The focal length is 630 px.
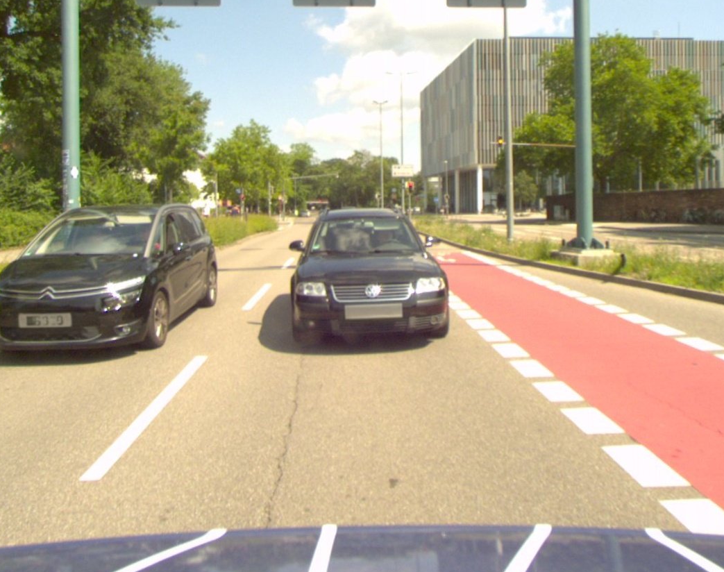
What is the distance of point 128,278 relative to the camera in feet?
21.7

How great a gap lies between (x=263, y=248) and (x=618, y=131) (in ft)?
122

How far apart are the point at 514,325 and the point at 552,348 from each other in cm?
129

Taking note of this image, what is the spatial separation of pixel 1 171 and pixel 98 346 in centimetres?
2007

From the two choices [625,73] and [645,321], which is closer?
[645,321]

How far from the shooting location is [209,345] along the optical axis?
773cm

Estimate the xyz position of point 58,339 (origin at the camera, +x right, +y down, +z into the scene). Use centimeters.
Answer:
(-299, 51, 613)

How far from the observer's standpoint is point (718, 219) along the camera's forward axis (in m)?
38.9

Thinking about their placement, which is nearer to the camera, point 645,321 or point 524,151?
point 645,321

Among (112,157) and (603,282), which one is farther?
(112,157)

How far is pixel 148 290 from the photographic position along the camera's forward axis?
6700 millimetres

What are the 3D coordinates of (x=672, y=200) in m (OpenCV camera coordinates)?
(20.83, -5.94, 43.53)

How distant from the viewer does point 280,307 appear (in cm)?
1029

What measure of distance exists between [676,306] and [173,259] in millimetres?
7029

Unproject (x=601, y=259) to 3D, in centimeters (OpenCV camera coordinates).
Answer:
(465, -56, 1270)

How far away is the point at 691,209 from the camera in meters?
41.8

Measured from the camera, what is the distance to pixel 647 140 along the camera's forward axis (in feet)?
163

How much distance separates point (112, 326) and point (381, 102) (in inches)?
2891

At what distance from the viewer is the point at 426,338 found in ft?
21.2

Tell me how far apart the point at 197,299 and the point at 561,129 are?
44836mm

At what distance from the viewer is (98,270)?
687 centimetres

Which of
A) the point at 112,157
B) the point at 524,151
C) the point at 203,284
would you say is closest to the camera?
the point at 203,284

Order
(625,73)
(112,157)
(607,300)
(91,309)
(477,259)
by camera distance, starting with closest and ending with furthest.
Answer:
(91,309) → (607,300) → (477,259) → (112,157) → (625,73)
